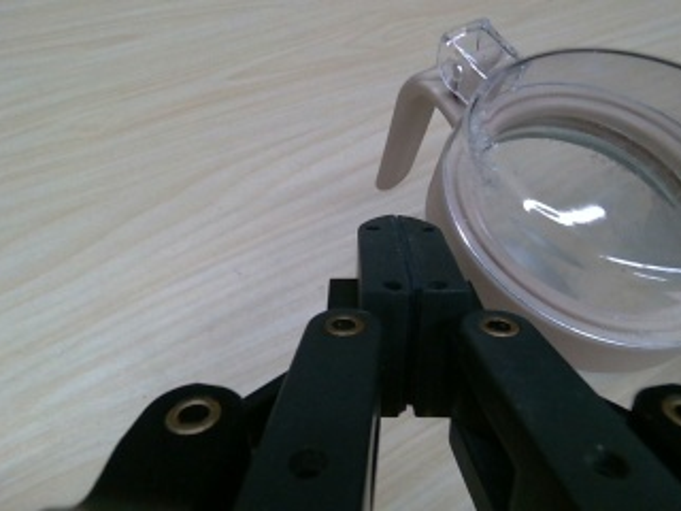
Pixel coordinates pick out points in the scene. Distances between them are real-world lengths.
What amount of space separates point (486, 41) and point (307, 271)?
12.2 centimetres

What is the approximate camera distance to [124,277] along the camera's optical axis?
0.648 ft

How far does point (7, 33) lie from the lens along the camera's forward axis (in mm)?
270

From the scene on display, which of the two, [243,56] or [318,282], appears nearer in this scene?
[318,282]

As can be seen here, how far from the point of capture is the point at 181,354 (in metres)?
0.182

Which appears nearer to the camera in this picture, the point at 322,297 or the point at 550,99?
the point at 550,99

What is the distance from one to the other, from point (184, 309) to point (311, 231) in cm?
6.4

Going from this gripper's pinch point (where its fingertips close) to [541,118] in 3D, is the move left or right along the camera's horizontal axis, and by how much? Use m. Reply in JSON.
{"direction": "right", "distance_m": 0.031}

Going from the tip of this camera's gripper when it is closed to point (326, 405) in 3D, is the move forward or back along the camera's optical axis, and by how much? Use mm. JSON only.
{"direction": "back", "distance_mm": 52}

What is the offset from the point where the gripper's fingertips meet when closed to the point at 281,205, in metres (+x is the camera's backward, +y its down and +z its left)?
(-0.109, -0.026, 0.043)

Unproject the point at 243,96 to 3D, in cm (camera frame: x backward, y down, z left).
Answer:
(-25.4, -8.6, 5.2)

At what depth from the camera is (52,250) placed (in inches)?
7.97

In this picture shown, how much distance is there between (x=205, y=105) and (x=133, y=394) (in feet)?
0.497

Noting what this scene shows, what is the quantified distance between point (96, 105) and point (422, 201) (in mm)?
176

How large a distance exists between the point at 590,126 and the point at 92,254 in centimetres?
19.3

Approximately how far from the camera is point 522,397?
58mm

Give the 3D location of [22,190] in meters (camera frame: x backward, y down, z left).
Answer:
(-0.217, -0.030, 0.145)

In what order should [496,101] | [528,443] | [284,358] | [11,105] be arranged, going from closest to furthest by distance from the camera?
1. [528,443]
2. [496,101]
3. [284,358]
4. [11,105]

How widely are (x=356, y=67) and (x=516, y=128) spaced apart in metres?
0.190

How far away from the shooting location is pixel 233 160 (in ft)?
0.758

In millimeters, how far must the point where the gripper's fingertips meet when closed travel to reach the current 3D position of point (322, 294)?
91

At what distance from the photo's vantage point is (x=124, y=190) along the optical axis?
21.9 centimetres

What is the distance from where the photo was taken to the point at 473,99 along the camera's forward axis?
101 millimetres

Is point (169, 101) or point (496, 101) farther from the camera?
point (169, 101)

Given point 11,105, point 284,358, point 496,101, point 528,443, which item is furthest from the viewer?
point 11,105

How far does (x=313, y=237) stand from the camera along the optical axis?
0.211 meters

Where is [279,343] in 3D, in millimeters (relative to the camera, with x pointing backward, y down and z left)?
(-186, 35, 24)
